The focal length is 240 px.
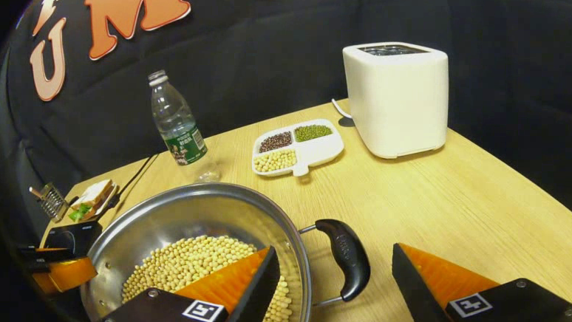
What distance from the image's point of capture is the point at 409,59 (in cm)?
22.0

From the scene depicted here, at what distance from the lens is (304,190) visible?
0.319 metres

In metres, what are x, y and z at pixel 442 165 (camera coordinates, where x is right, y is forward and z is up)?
(0.207, 0.267, -0.009)

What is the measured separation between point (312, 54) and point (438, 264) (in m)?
0.643

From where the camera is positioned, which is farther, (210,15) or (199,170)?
(210,15)

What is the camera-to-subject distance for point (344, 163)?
1.127ft

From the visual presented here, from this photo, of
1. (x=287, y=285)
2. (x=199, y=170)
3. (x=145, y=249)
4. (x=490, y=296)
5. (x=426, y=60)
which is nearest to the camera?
(x=490, y=296)

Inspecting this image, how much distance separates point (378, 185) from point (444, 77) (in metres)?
0.177

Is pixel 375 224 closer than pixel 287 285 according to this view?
No

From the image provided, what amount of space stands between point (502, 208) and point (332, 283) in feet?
0.663

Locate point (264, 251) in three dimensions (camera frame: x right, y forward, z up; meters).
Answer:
(-0.016, 0.142, -0.066)

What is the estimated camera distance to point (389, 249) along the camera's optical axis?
7.75 inches

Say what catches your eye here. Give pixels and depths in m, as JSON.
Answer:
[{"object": "white toaster", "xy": [397, 98], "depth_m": 0.249}]

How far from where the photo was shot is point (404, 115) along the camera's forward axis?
26.0cm

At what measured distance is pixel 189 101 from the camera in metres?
0.624

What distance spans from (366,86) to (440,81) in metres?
0.095

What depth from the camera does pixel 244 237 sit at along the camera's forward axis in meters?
0.243

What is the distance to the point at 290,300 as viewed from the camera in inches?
6.72
